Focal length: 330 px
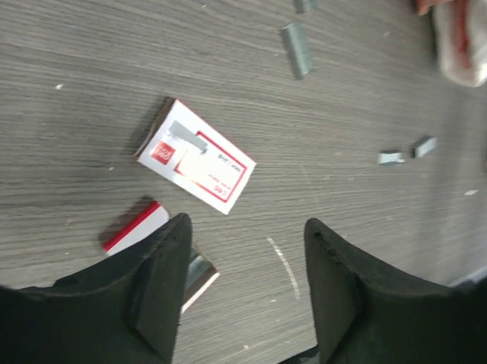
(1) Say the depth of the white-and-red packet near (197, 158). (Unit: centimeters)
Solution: 18.8
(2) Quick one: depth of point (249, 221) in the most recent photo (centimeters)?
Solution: 23.9
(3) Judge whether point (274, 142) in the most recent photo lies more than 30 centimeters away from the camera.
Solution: No
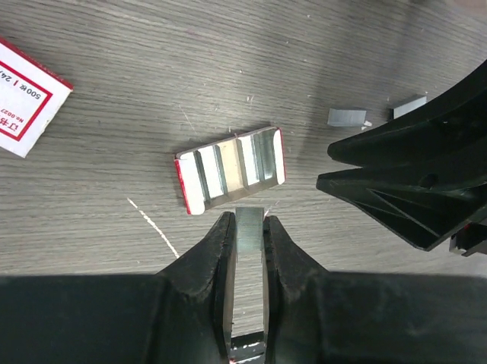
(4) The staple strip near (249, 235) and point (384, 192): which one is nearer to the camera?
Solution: staple strip near (249, 235)
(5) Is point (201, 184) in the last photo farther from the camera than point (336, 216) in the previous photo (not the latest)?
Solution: No
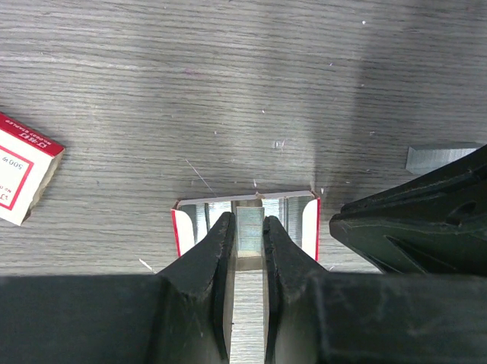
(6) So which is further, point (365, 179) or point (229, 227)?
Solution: point (365, 179)
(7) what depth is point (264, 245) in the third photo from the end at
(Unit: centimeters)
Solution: 25.3
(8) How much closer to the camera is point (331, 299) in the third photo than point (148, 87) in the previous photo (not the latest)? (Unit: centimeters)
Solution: 14.4
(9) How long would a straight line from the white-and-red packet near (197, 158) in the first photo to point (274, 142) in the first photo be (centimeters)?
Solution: 7.0
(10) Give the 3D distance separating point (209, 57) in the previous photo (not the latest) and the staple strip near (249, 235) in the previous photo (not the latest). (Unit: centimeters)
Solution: 10.6
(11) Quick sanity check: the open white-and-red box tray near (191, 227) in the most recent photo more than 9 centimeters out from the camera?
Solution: Yes
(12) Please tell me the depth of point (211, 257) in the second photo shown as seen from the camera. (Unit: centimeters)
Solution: 9.3
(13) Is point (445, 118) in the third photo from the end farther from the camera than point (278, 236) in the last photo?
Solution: Yes
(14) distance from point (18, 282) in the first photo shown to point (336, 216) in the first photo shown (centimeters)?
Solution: 23.9
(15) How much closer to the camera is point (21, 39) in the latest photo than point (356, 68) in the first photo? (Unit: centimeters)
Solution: 13.9
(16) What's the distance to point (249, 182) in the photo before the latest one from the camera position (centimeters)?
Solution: 22.0
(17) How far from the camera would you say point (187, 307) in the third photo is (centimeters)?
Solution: 4.4
